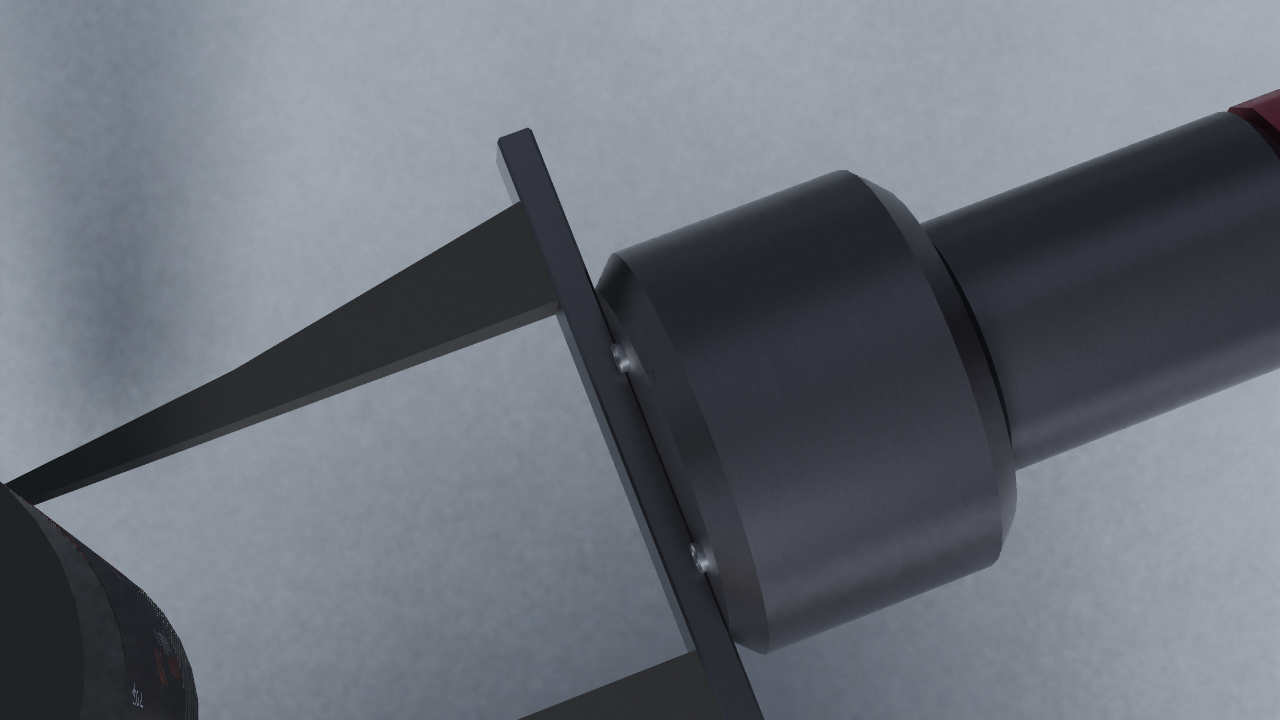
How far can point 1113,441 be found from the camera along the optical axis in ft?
1.974

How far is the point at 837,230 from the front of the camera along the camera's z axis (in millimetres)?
410

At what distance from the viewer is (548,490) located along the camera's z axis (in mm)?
601

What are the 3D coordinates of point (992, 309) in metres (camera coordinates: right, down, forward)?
(0.055, -0.008, 0.416)

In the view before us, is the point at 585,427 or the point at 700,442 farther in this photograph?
the point at 585,427

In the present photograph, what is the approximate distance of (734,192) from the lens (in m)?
0.607

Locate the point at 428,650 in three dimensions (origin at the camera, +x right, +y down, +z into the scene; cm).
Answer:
(-4.8, 6.5, 59.7)

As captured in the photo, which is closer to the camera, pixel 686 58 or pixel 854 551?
pixel 854 551

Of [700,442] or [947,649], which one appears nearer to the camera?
[700,442]

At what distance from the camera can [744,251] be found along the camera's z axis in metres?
0.411

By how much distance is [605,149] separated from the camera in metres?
0.608

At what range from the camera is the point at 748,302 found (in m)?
0.404

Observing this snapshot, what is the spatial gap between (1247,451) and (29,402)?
276mm

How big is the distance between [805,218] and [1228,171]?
0.228ft

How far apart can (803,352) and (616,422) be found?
0.127 ft

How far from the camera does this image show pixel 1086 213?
0.423 m

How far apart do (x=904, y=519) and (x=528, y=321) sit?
7.3 cm

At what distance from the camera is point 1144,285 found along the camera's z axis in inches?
16.46

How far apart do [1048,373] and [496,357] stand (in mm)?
210

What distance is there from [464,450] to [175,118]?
101 millimetres

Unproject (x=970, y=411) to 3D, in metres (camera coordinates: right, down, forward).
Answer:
(0.050, 0.008, 0.402)
